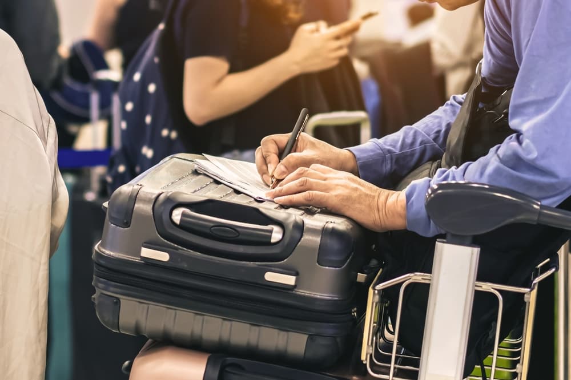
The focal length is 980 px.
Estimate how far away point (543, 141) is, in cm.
119.9
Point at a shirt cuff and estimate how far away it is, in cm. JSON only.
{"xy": [419, 209], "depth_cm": 129.0}
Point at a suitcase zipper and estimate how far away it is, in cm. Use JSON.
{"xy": [226, 299], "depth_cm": 130.8}
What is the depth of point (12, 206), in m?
1.457
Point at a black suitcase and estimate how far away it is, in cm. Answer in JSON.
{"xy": [225, 269], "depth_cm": 129.3}
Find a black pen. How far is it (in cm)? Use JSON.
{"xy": [293, 140], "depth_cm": 156.4}
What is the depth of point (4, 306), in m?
1.467
